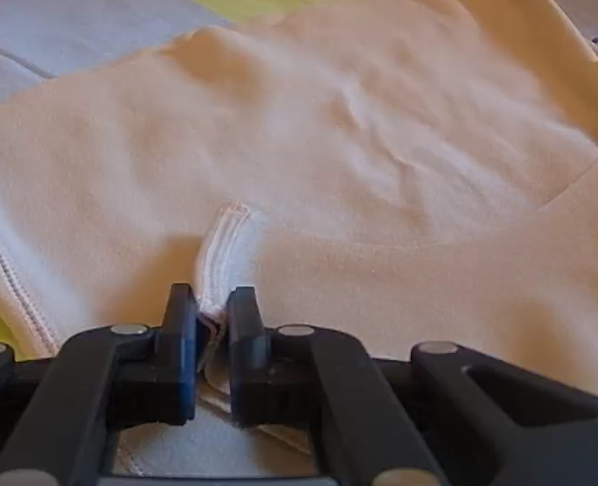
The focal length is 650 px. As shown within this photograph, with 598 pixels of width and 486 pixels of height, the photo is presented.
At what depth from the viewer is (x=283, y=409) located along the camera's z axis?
10.2 cm

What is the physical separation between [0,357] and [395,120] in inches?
7.88

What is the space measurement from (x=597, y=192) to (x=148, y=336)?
0.182 meters

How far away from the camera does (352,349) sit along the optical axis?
100mm

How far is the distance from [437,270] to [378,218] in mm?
28

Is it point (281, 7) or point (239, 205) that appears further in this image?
point (281, 7)

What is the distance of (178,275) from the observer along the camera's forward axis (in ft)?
0.581

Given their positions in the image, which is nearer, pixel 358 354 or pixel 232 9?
pixel 358 354

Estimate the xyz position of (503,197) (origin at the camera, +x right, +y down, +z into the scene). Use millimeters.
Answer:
(73, -15, 226)

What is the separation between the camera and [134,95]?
0.797ft

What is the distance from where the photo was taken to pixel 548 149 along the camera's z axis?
0.249 m

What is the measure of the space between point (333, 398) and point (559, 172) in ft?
0.615

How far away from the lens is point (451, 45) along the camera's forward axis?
31.1 cm

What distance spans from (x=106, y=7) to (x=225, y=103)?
0.333 feet

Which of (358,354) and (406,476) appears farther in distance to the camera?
(358,354)

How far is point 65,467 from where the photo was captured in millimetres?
63

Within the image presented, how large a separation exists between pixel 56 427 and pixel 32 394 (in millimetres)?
16

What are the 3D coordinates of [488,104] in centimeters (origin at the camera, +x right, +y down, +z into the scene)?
(8.5, -5.9, 27.6)

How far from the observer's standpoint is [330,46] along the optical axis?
11.43 inches

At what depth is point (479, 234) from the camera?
0.680ft

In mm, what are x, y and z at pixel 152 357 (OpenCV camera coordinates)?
(-23, 19, 103)

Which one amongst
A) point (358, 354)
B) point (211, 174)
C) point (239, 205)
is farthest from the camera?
point (211, 174)

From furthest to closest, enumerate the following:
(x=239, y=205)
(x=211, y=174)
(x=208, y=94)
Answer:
(x=208, y=94), (x=211, y=174), (x=239, y=205)
